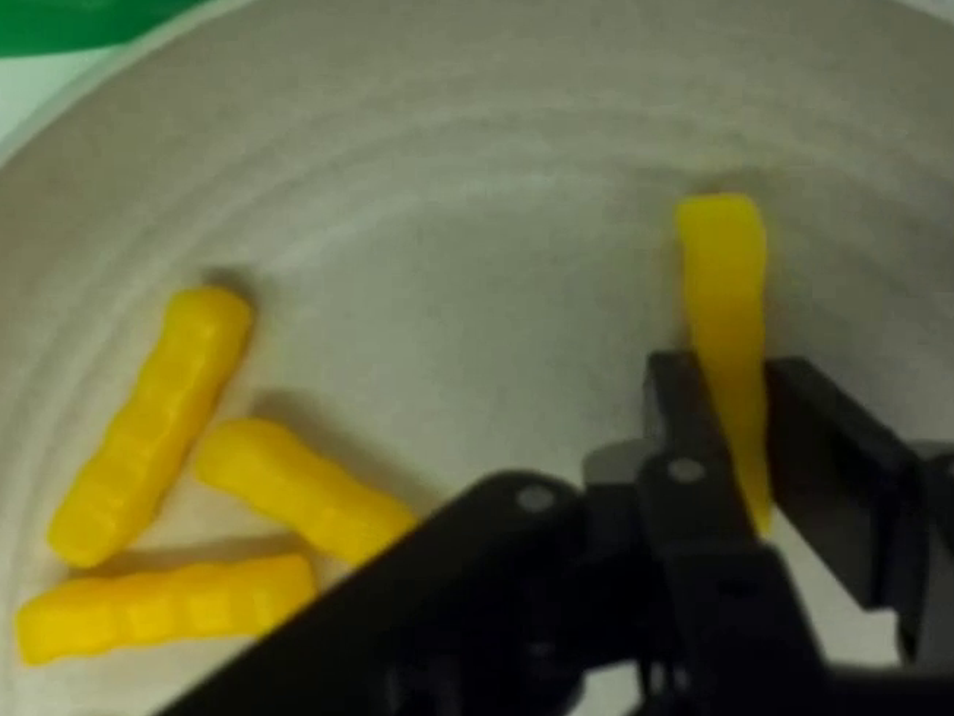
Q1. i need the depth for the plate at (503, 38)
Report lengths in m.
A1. Its depth is about 0.164 meters.

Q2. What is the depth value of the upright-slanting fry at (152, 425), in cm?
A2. That's 17.9 centimeters.

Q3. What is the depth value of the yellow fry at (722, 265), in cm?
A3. Maybe 16.9 centimeters.

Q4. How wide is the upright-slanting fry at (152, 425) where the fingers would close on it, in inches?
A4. About 0.5 inches across.

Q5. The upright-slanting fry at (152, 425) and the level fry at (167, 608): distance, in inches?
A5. Estimated: 1.2 inches.

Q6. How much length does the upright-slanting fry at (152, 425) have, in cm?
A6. 5.4 centimeters end to end.

